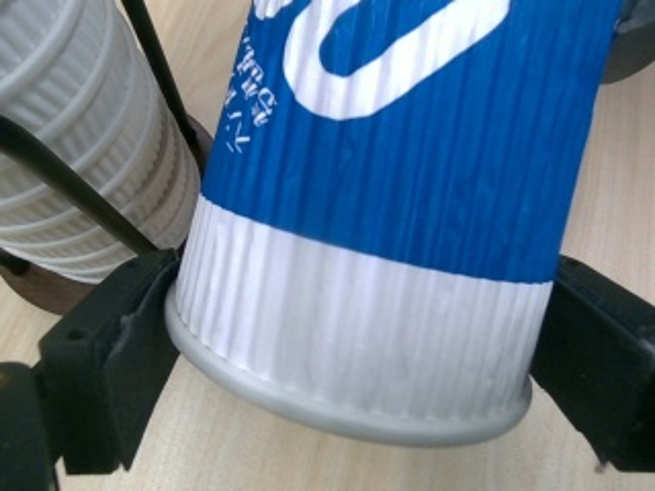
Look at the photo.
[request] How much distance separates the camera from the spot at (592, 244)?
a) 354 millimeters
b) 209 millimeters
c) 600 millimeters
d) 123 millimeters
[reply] b)
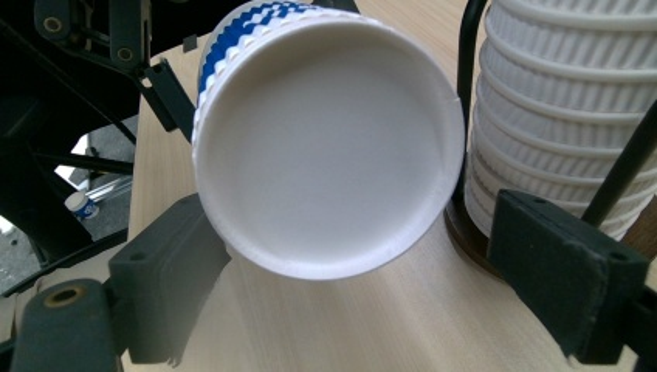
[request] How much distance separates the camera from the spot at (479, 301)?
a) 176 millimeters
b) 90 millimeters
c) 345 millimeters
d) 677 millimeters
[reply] a)
